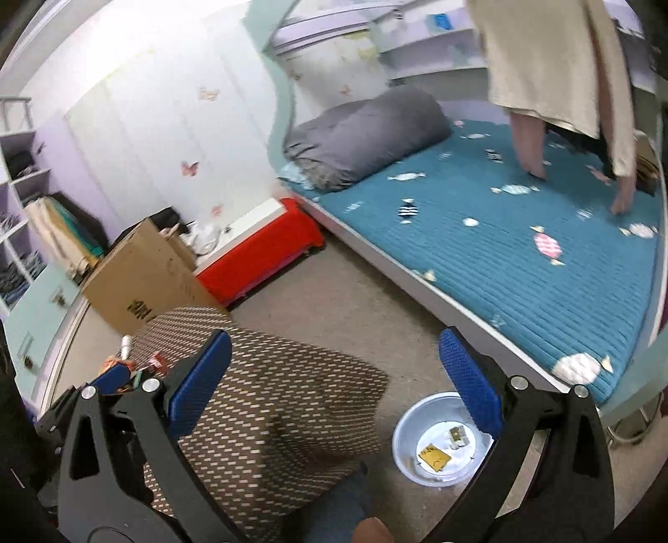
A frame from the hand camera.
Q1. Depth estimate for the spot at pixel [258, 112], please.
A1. 1.48 metres

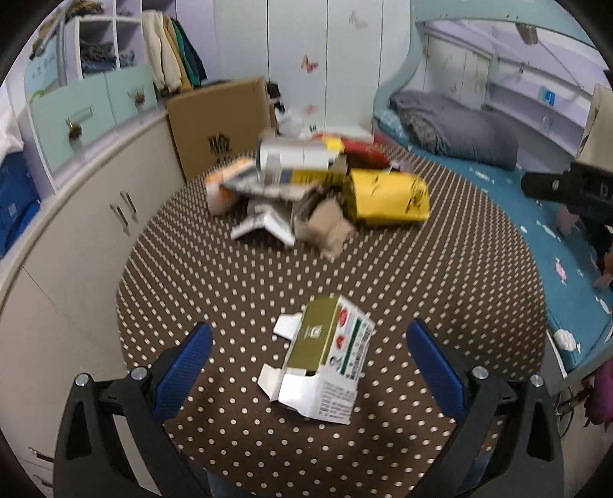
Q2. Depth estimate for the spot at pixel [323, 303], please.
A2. 0.15 metres

